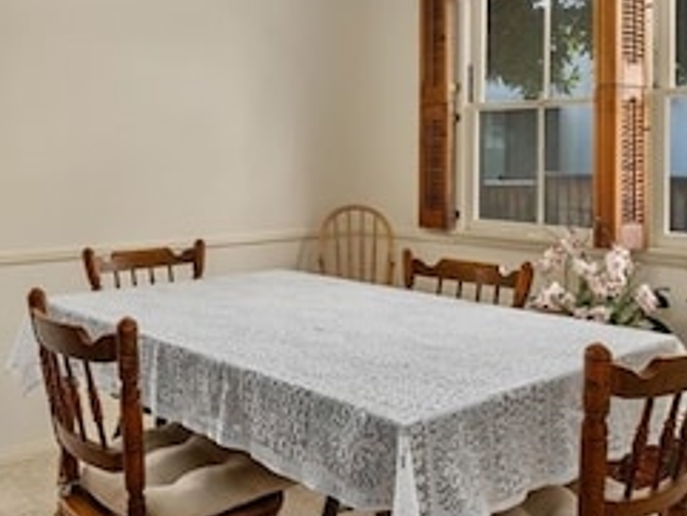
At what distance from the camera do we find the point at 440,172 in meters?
4.31

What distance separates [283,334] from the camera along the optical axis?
7.19 feet

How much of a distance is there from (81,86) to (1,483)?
1.68 m

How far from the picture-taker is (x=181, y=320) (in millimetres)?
2328

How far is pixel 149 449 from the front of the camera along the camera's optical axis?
225 centimetres

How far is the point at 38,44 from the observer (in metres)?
3.32

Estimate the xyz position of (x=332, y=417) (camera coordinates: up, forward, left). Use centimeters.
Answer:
(-31, 169, 3)

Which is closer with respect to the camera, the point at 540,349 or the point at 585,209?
the point at 540,349

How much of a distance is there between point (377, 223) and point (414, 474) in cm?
319

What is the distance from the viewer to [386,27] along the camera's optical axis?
4.60 meters

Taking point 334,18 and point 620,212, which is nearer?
point 620,212

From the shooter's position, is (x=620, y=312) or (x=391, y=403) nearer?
(x=391, y=403)

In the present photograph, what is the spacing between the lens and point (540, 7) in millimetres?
3955

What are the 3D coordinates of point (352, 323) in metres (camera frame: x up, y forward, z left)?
(-0.17, 2.35, -0.01)

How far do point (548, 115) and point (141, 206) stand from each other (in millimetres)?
2014

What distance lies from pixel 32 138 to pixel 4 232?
1.38 ft

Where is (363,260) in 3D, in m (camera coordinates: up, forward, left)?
(0.01, 4.71, -0.09)

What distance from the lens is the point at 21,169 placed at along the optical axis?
10.9 feet

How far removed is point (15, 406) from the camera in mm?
3434

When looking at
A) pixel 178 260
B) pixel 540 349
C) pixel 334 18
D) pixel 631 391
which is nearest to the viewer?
pixel 631 391

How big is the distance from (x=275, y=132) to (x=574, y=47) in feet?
5.20

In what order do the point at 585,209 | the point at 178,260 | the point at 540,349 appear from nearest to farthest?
the point at 540,349, the point at 178,260, the point at 585,209

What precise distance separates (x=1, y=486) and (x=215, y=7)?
2420mm
